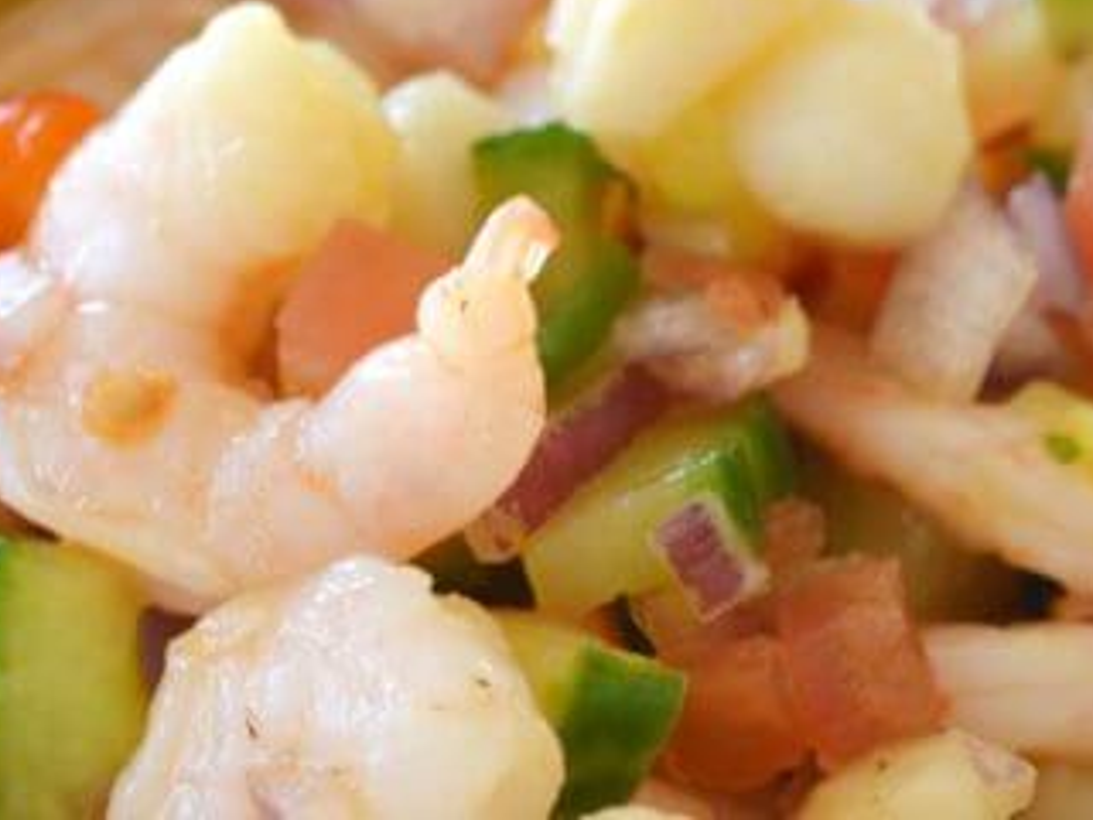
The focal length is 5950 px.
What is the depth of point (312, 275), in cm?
39.4
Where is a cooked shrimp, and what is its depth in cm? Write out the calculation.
Pixel: (192, 326)
Edge pixels: (76, 155), (438, 538)
Size in pixels = √((438 − 76)² + (538 − 155)²) = 527 px
True size ≈ 3.4 cm
Depth = focal length × true size / size in pixels = 5950 × 3.4 / 527 = 38.4 cm
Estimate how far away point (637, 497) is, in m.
0.389
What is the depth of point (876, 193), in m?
0.403
